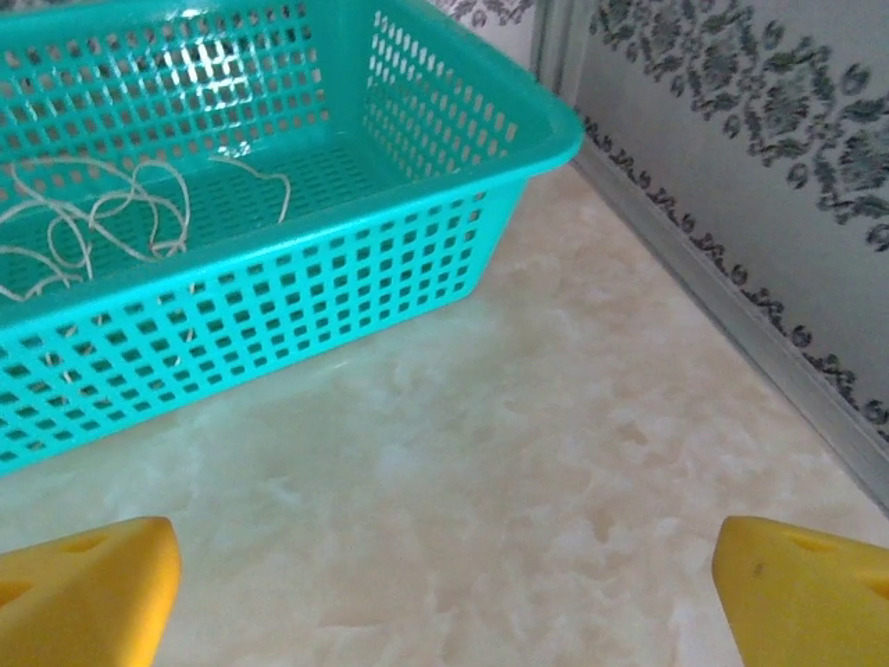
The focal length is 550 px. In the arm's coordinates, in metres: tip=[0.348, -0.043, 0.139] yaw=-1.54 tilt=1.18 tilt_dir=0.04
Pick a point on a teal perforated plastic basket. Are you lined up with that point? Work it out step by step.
Teal perforated plastic basket: pixel (321, 299)
Where the gripper would land if lowered straight down: below the image
Error right in the image ≈ -0.053 m
Error up in the image ≈ 0.132 m
Image right, in the arm's axes = (cos(yaw), sin(yaw)) = (cos(-1.54), sin(-1.54)) = (0.031, -1.000)
Image up, in the arm's axes = (-sin(yaw), cos(yaw)) = (1.000, 0.031)
Move = error right × image right + error up × image up = -0.053 × (0.031, -1.000) + 0.132 × (1.000, 0.031) = (0.130, 0.057) m
New position = tip + move = (0.348, -0.043) + (0.130, 0.057) = (0.478, 0.014) m
Distance to move = √(0.130² + 0.057²) = 0.142 m
Lined up (within 0.02 m)? 0.142 ≥ 0.02, so no
